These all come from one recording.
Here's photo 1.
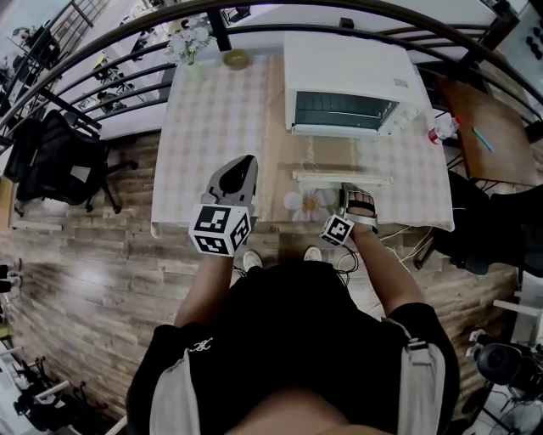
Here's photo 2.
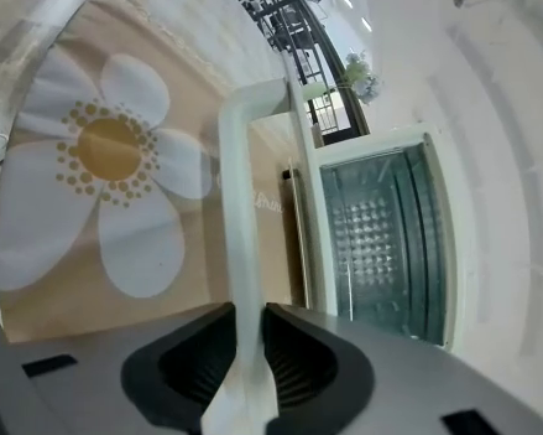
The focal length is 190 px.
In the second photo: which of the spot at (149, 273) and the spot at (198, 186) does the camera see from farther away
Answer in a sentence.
Between the spot at (149, 273) and the spot at (198, 186), the one lying at greater depth is the spot at (198, 186).
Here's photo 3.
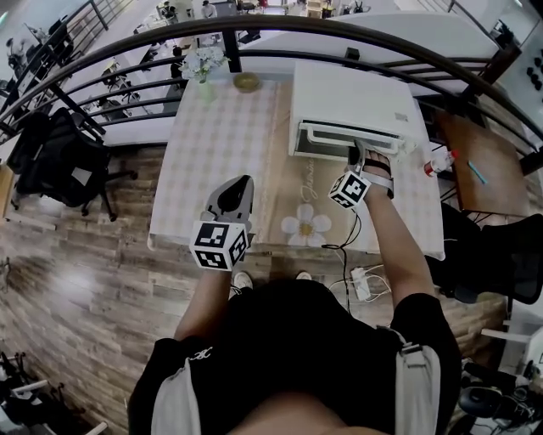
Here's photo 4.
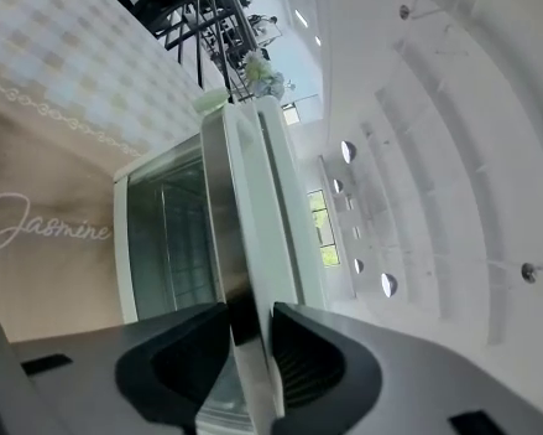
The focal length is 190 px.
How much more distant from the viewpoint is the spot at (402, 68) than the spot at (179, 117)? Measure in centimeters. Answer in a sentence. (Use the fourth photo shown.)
The difference in camera distance, the spot at (402, 68) minus the spot at (179, 117), is 227.5 cm.
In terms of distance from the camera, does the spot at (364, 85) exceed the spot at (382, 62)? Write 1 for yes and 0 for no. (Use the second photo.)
0
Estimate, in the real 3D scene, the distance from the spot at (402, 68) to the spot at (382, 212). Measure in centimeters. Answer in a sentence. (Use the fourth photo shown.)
Taking depth into account, the spot at (402, 68) and the spot at (382, 212) are 381.8 cm apart.
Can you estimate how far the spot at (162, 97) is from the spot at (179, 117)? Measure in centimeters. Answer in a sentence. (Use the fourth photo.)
The estimated distance from the spot at (162, 97) to the spot at (179, 117) is 7.9 cm.
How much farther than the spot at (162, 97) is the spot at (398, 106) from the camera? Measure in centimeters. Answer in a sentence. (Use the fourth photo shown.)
Subtracting the depth of the spot at (162, 97) from that of the spot at (398, 106) gives 303.7 cm.
